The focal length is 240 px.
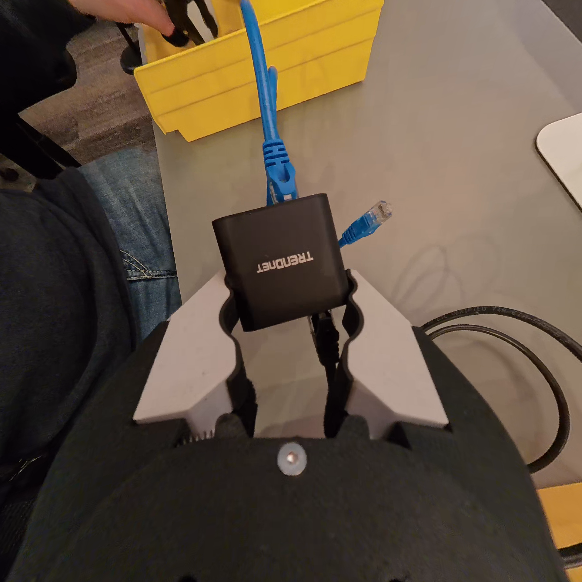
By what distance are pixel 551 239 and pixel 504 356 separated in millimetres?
138

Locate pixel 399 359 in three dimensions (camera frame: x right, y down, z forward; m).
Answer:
(0.034, 0.021, 0.076)

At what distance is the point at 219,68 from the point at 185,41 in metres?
0.144

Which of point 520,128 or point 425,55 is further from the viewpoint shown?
point 425,55

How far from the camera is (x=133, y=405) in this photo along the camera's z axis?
0.063 meters

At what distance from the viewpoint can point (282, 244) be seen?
0.344ft

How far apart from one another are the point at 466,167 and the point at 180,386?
369 millimetres

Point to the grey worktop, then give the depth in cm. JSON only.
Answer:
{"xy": [441, 157], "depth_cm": 29.8}

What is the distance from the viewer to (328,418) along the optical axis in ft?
0.796

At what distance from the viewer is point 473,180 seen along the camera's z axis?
0.285 metres

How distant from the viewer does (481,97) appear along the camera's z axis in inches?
12.21

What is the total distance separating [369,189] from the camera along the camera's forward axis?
30.1 cm

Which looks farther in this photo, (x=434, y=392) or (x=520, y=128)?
(x=520, y=128)

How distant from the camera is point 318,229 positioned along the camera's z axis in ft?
0.348

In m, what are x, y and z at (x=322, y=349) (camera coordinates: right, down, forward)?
(0.015, 0.029, 0.120)

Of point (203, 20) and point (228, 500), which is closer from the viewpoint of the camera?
point (228, 500)

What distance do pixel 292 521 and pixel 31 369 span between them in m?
0.271

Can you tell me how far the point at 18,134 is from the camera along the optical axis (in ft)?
1.262
